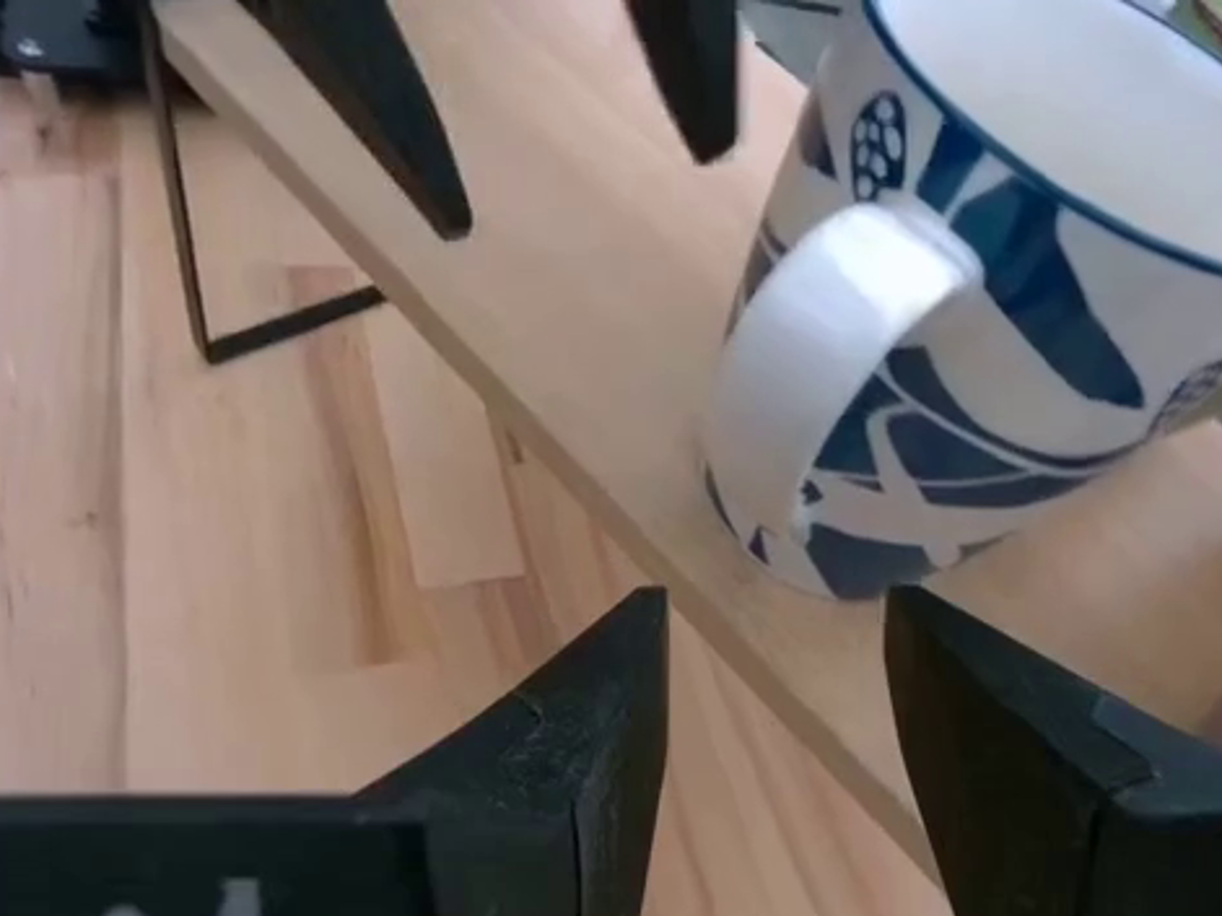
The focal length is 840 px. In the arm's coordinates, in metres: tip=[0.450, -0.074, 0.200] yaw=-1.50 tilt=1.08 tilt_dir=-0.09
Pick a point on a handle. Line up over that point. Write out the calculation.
Handle: at (831, 341)
Where the gripper would land: below the image
Error right in the image ≈ -0.002 m
Error up in the image ≈ 0.028 m
Image right, in the arm's axes = (cos(yaw), sin(yaw)) = (cos(-1.50), sin(-1.50)) = (0.071, -0.997)
Image up, in the arm's axes = (-sin(yaw), cos(yaw)) = (0.997, 0.071)
Move = error right × image right + error up × image up = -0.002 × (0.071, -0.997) + 0.028 × (0.997, 0.071) = (0.028, 0.004) m
New position = tip + move = (0.450, -0.074) + (0.028, 0.004) = (0.478, -0.070) m
Length of the move = √(0.028² + 0.004²) = 0.028 m
Lined up already (within 0.02 m)? 0.028 ≥ 0.02, so no
